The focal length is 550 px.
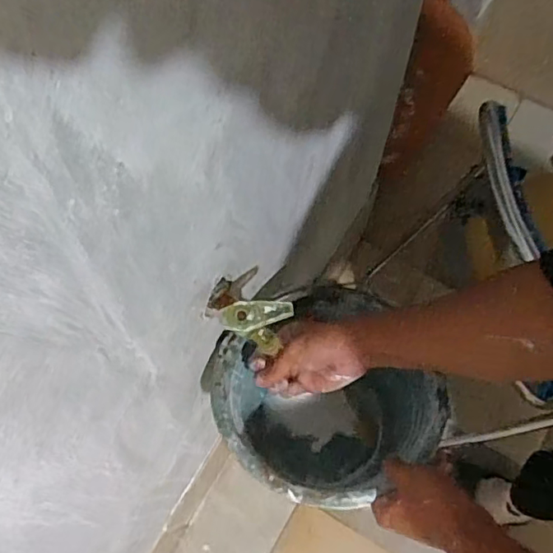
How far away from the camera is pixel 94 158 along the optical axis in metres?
0.274

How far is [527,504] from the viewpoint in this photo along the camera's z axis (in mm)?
1071

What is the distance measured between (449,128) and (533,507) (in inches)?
30.42

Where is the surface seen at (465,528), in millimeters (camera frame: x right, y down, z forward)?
(160, 214, 468)

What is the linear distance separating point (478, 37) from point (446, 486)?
1222 mm

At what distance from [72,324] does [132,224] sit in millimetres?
71

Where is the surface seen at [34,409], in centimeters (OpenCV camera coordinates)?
(-15.1, 8.3, 34.4)

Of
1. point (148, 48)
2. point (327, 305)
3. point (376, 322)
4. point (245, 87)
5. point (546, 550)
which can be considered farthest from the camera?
point (546, 550)

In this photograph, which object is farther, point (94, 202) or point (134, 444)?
point (134, 444)

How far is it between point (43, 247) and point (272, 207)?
0.340 meters

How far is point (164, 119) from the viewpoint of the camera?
0.313 m

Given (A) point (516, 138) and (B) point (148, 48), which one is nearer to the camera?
(B) point (148, 48)

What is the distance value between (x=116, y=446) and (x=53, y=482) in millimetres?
89

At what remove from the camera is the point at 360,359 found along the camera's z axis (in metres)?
0.586

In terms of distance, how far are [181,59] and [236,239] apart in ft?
0.806

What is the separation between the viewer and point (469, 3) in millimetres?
1301

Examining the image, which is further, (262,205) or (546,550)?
(546,550)

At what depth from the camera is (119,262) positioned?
1.149 feet

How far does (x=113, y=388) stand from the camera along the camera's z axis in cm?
44.2

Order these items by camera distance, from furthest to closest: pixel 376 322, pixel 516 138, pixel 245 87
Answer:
pixel 516 138 → pixel 376 322 → pixel 245 87

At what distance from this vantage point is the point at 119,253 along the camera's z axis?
0.343 meters

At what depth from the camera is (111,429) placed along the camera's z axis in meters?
0.487

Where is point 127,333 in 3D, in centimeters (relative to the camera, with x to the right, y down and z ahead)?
(-11.2, 4.3, 41.6)
